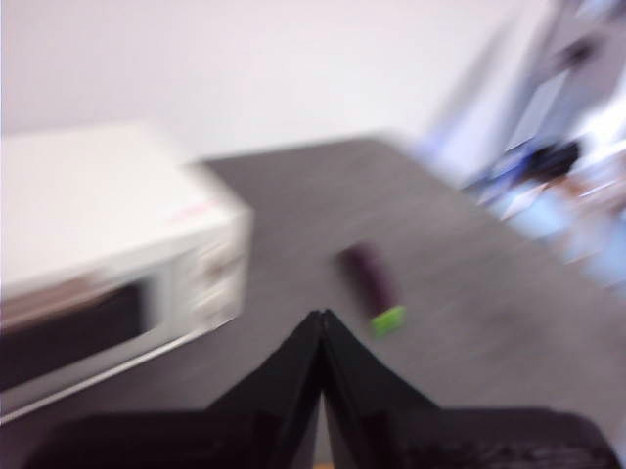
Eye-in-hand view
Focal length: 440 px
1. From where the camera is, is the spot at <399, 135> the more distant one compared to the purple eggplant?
yes
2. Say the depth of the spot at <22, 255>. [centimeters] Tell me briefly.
Roughly 34.4 cm.
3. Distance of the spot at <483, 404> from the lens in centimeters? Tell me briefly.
Roughly 58.9 cm from the viewpoint.
